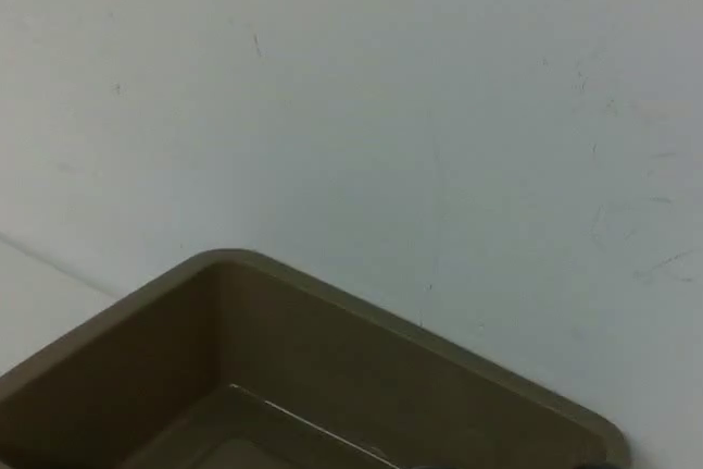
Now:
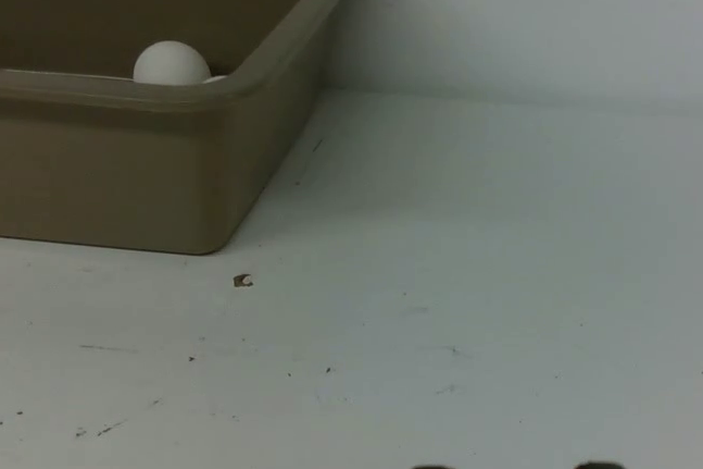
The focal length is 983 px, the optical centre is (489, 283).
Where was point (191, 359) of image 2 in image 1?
out of view
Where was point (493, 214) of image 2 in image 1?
out of view
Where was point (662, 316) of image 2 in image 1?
out of view
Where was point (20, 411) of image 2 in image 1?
out of view
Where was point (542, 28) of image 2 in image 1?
out of view
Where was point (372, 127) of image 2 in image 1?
out of view
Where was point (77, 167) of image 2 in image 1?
out of view
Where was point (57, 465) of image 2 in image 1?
out of view
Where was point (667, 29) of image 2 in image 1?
out of view
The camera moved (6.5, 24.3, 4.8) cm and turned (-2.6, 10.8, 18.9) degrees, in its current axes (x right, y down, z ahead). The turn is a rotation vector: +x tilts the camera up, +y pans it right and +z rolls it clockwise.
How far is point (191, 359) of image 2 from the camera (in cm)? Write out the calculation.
Same point in image 1: out of view, so can't triangulate
Estimated depth ~ 38.8 cm
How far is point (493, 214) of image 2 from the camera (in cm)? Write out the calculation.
Same point in image 1: out of view, so can't triangulate
Estimated depth ~ 48.8 cm
